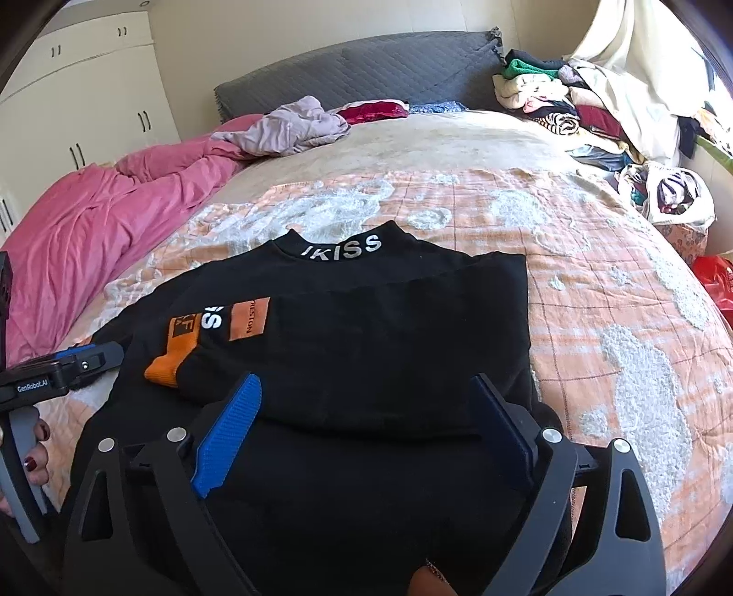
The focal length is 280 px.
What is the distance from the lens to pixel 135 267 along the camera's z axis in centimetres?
51.7

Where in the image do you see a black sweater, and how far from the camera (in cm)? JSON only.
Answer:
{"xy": [367, 358], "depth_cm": 20.3}

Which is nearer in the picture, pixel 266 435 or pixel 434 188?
pixel 266 435

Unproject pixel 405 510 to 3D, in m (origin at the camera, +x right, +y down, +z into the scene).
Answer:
(0.022, 0.113, 0.119)

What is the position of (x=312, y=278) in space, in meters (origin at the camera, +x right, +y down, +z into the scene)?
(-0.054, -0.023, 0.290)

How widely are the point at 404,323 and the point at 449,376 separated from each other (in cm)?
6.2

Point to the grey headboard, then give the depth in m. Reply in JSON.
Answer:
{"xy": [367, 69], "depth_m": 1.413}

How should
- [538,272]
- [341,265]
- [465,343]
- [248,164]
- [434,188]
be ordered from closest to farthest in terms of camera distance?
[465,343]
[538,272]
[341,265]
[434,188]
[248,164]

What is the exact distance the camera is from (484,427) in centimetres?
9.0

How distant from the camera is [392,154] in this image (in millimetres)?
677

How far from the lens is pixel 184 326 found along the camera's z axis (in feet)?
0.829

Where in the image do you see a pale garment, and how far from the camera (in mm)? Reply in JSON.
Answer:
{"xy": [293, 124], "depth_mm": 932}

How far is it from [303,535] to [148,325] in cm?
28.7

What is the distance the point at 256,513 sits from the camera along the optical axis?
0.124 metres

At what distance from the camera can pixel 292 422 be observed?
0.168 metres

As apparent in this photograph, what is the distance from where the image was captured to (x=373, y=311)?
23.9 cm

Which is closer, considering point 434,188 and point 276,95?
point 434,188

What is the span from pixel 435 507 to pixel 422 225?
1.028 feet

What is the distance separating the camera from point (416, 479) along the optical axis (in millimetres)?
134

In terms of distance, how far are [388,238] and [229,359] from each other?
0.672 ft

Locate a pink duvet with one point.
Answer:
(92, 220)

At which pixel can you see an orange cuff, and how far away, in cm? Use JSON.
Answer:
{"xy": [172, 360], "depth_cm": 21.8}
